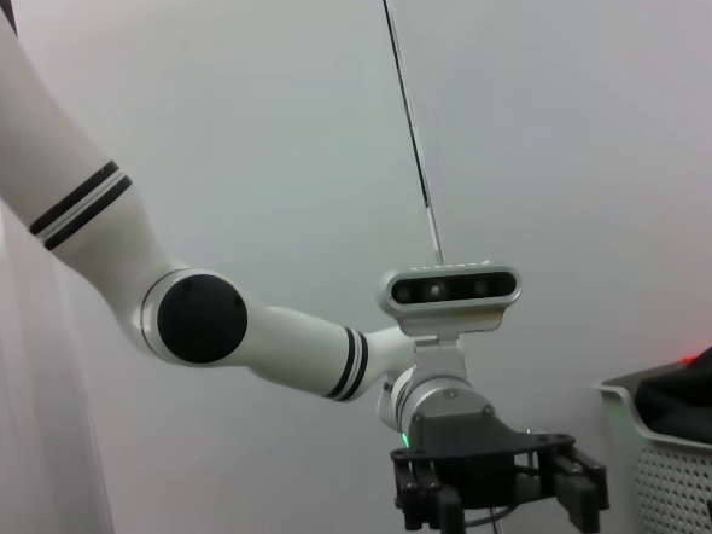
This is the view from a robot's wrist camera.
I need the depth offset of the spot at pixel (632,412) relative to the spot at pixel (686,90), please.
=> -0.158 m
